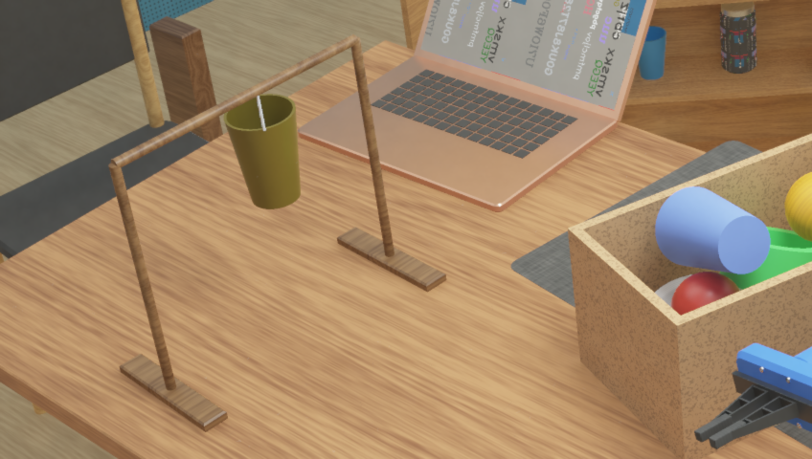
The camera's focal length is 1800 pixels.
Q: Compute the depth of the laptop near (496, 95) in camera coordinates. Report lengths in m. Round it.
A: 2.4 m.
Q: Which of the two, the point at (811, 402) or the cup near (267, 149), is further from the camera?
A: The cup near (267, 149).
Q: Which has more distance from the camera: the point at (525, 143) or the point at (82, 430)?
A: The point at (525, 143).
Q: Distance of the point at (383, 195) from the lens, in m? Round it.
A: 2.0 m.
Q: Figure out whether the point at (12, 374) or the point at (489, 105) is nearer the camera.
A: The point at (12, 374).
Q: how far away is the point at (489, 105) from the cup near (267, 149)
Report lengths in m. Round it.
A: 0.5 m.
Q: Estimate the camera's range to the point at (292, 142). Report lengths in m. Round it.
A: 1.9 m.
